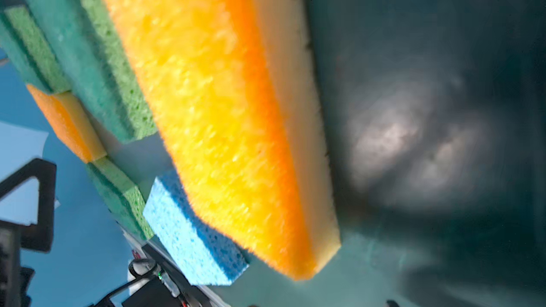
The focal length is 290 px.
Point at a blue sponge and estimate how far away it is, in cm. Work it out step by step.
Location: (206, 254)
Edges: (151, 188), (229, 284)
Span in the image = sqrt((229 - 151)^2 + (284 - 188)^2) = 124 px
Physical span: about 7.8 cm
Depth = focal length * physical span / span in the image = 290 * 7.8 / 124 = 18.2 cm
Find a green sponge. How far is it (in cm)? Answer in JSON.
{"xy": [120, 193], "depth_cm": 29.6}
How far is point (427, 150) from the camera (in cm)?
6.9
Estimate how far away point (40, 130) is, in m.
0.522
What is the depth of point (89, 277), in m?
0.625
